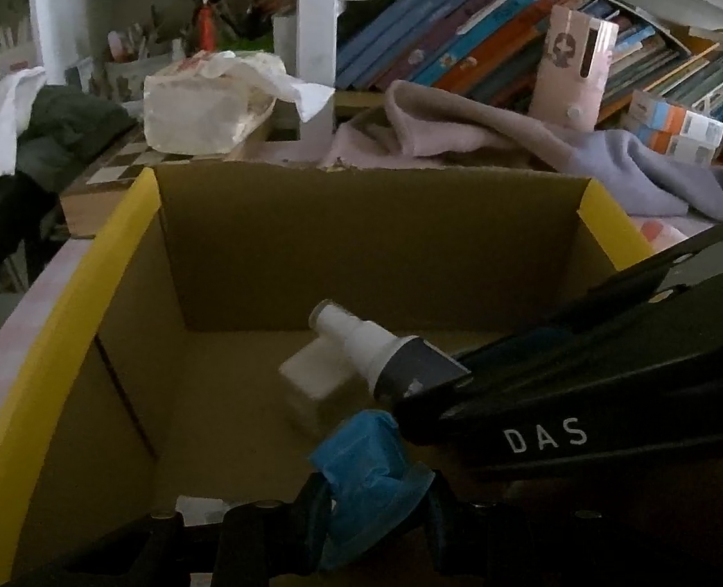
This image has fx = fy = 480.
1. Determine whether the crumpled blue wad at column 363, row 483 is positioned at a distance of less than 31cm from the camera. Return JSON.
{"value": true}
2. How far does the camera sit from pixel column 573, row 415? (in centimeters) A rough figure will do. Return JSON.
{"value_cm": 8}
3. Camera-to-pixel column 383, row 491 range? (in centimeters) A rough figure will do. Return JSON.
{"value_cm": 12}
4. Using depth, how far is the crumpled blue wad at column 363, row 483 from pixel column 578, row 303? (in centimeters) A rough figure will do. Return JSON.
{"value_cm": 11}
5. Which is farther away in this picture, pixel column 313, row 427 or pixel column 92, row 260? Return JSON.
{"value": "pixel column 313, row 427"}
